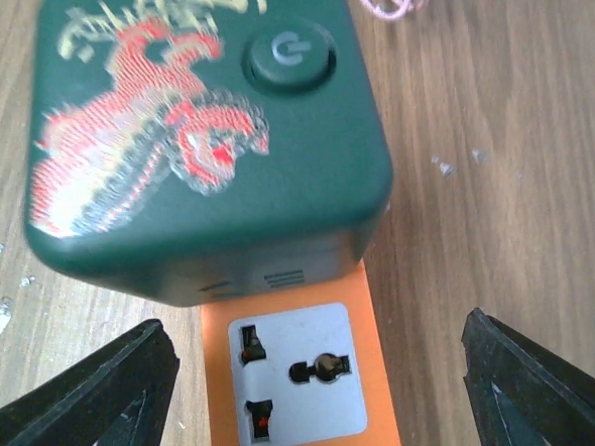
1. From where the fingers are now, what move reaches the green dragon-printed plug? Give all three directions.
left 1.6 cm; up 5.2 cm; back 1.6 cm
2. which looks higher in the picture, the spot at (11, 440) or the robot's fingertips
the robot's fingertips
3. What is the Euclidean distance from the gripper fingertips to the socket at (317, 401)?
1.9 cm
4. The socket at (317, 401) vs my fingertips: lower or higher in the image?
lower
